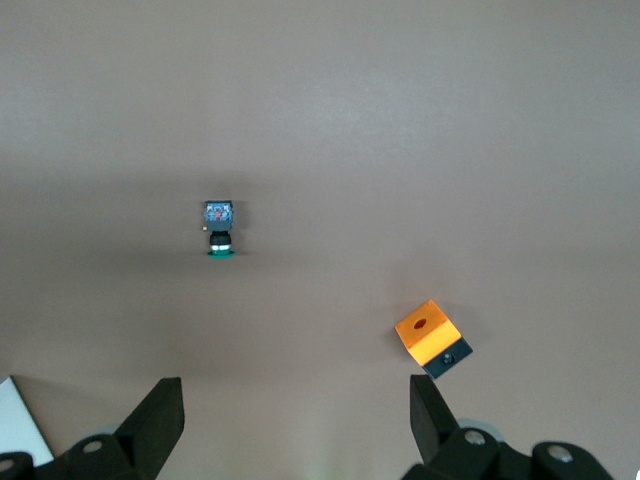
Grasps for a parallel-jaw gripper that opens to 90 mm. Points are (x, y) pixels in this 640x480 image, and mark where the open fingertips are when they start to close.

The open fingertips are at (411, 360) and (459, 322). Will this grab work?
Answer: Yes

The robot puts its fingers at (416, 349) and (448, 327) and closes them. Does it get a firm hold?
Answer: No

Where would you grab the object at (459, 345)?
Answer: [[409, 359], [458, 322]]

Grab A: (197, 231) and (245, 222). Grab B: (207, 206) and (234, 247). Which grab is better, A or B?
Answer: A

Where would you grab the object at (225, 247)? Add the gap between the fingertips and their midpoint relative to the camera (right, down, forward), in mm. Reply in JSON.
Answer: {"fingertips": [[198, 226], [241, 228]], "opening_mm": 60, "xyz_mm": [-145, -20, 546]}

